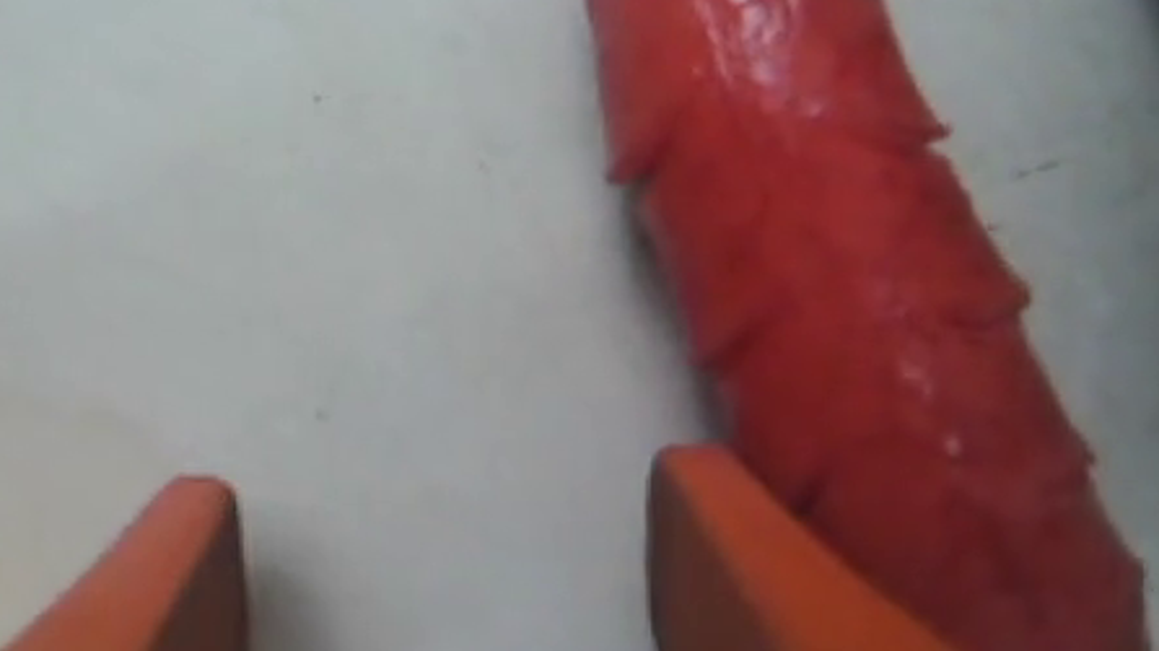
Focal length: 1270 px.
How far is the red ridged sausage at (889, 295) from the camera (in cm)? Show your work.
True span ~ 2.6 cm
Endpoints: (712, 377), (993, 248)
Span in pixels = sqrt((993 - 712)**2 + (377 - 248)**2) = 309 px
Distance from the camera = focal length * true span / span in pixels = 1270 * 2.6 / 309 = 10.7 cm
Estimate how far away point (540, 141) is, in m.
0.139
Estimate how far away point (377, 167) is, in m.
0.139
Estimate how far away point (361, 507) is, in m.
0.140
